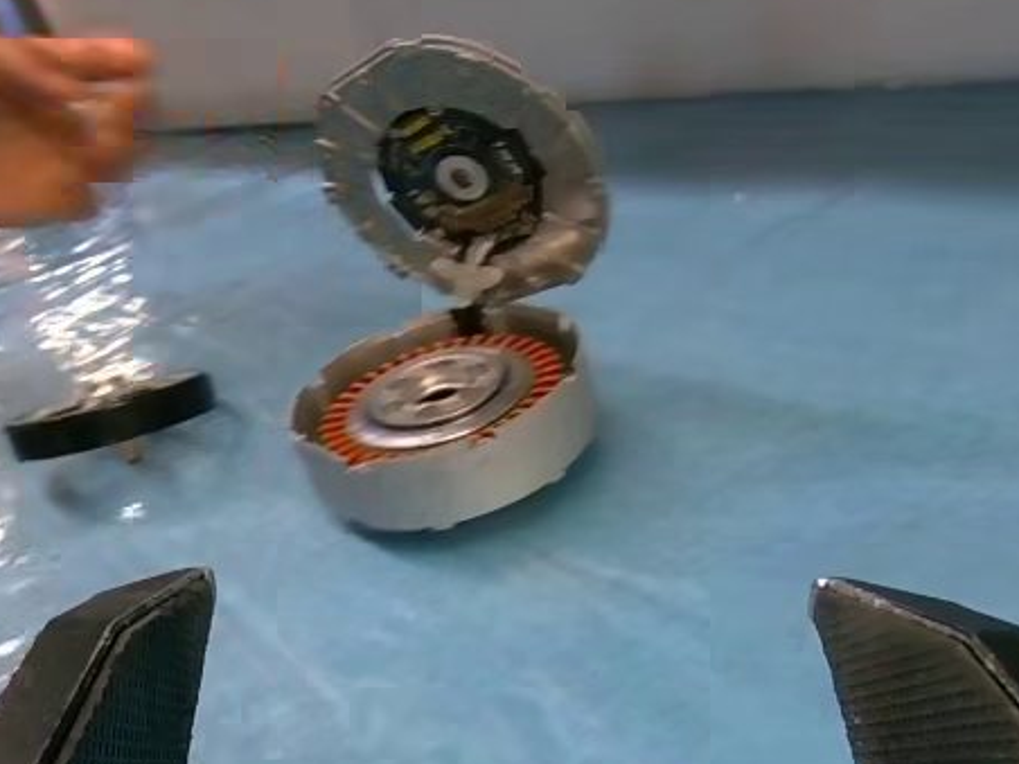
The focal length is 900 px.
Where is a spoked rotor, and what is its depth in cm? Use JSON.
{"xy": [113, 411], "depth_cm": 34.9}
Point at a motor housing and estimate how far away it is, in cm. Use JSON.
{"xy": [445, 424], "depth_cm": 26.6}
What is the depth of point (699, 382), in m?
0.295
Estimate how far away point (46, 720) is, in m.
0.068
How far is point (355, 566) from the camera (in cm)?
26.4
